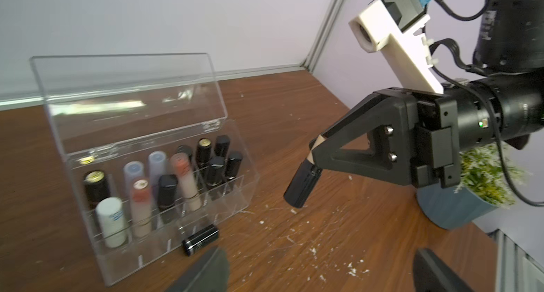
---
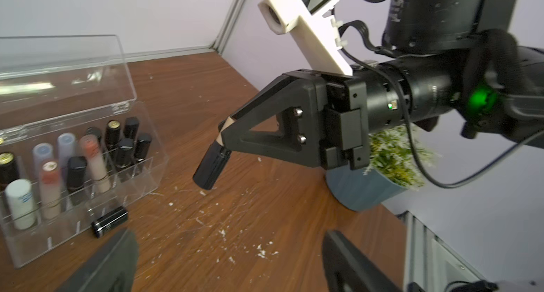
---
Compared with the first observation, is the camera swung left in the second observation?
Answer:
no
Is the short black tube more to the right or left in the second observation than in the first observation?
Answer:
left
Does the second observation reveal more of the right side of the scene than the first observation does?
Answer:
yes
